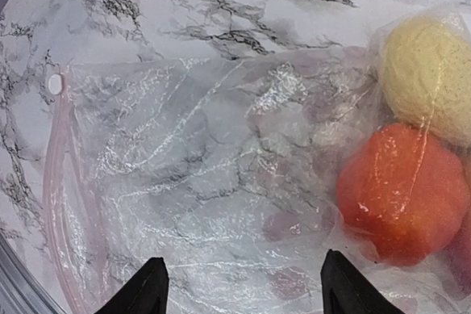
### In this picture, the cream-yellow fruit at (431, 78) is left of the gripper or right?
right

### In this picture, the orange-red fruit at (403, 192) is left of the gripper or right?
right

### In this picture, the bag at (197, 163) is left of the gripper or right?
left

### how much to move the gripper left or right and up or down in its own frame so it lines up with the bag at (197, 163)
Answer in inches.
left 1 inch; down 1 inch

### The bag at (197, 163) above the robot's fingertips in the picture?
yes

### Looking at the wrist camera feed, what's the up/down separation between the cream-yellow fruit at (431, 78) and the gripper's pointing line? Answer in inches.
up 2 inches

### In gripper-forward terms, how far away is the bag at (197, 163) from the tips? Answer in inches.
~4 inches

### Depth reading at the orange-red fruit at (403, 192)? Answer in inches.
~5 inches

